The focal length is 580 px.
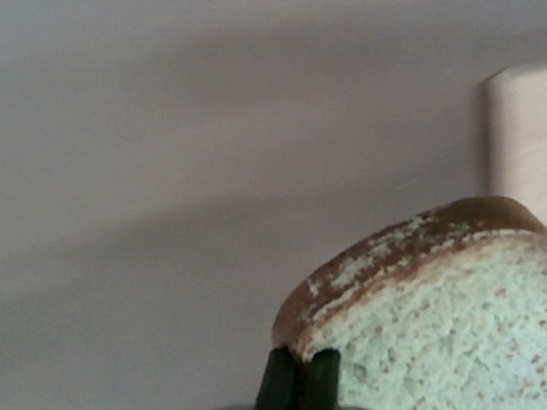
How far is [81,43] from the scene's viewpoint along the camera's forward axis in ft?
0.856

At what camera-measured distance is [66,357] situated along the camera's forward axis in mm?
313

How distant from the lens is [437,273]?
15.7 cm

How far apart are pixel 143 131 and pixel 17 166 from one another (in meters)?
0.058

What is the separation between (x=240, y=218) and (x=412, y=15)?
134 mm

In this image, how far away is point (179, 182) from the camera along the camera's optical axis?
0.950 feet

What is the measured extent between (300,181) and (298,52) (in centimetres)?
6.5

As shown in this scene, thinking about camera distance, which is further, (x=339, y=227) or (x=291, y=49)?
(x=339, y=227)

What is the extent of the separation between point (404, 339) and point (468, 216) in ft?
0.135

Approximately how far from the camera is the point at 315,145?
292 millimetres

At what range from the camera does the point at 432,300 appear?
15.9 centimetres

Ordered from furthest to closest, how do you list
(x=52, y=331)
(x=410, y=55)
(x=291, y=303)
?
(x=52, y=331) → (x=410, y=55) → (x=291, y=303)

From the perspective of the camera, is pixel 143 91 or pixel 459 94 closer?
pixel 143 91

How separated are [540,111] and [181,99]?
185 millimetres

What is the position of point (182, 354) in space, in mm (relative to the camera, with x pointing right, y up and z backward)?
(-48, -80, -323)

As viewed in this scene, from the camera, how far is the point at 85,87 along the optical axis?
0.268 m

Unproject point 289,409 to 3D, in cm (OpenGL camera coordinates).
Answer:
(0.4, -5.0, -14.3)

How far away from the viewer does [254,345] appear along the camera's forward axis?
32.8 cm

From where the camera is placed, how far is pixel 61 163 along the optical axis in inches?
10.95

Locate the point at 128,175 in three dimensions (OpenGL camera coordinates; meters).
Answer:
(-0.068, 0.015, -0.284)

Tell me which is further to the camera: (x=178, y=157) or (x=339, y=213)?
(x=339, y=213)

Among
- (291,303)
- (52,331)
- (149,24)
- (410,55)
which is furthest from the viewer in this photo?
(52,331)

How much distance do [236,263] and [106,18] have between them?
13.4 centimetres
